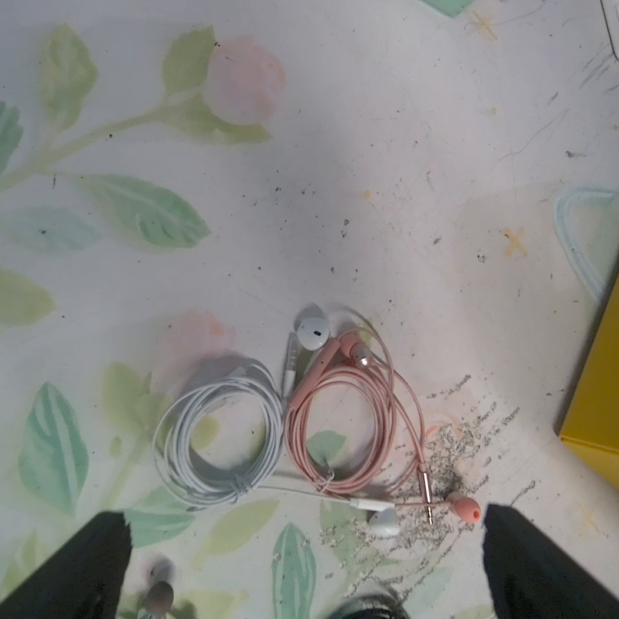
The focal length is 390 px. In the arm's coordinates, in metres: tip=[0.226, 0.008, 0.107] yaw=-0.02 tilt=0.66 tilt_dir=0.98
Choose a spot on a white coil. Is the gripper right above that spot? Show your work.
White coil: pixel (178, 450)
Going straight down, the gripper lands at: (221, 421)
Error right in the picture ≈ -0.019 m
Error up in the picture ≈ -0.009 m
Picture right, in the arm's axes = (cos(yaw), sin(yaw)) = (cos(-0.02), sin(-0.02)) = (1.000, -0.020)
Picture up, in the arm's axes = (-sin(yaw), cos(yaw)) = (0.020, 1.000)
Move = error right × picture right + error up × picture up = -0.019 × (1.000, -0.020) + (-0.009) × (0.020, 1.000) = (-0.019, -0.009) m
Goal = tip + move = (0.226, 0.008) + (-0.019, -0.009) = (0.207, -0.001) m
Distance to move = √((-0.019)² + (-0.009)²) = 0.021 m
Lined up (within 0.02 m)? 0.021 ≥ 0.02, so no
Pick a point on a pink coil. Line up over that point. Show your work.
Pink coil: pixel (354, 383)
Going straight down, the gripper lands at: (221, 421)
Error right in the picture ≈ 0.071 m
Error up in the picture ≈ 0.012 m
Picture right, in the arm's axes = (cos(yaw), sin(yaw)) = (cos(-0.02), sin(-0.02)) = (1.000, -0.020)
Picture up, in the arm's axes = (-sin(yaw), cos(yaw)) = (0.020, 1.000)
Move = error right × picture right + error up × picture up = 0.071 × (1.000, -0.020) + 0.012 × (0.020, 1.000) = (0.071, 0.011) m
Goal = tip + move = (0.226, 0.008) + (0.071, 0.011) = (0.297, 0.019) m
Distance to move = √(0.071² + 0.011²) = 0.072 m
Lined up before moving (within 0.02 m)? 0.072 ≥ 0.02, so no
